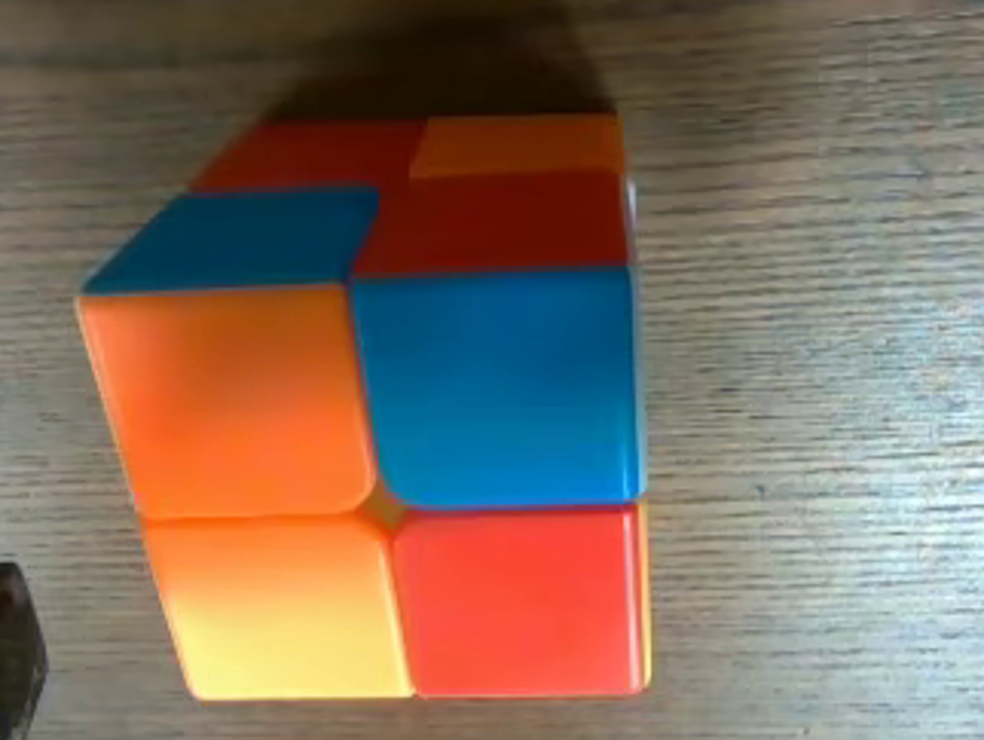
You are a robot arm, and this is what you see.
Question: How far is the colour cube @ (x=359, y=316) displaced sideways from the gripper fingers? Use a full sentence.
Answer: Measured sideways from the fingers, the position of the colour cube is 1.4 cm left.

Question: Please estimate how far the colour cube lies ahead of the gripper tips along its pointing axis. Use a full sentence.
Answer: In the pointing direction, the distance still to close between the jaws and the colour cube is 0.5 cm.

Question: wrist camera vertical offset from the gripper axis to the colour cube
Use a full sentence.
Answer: The up/down offset of the colour cube from the tool axis, in the end effector's frame, is 3.0 cm up.

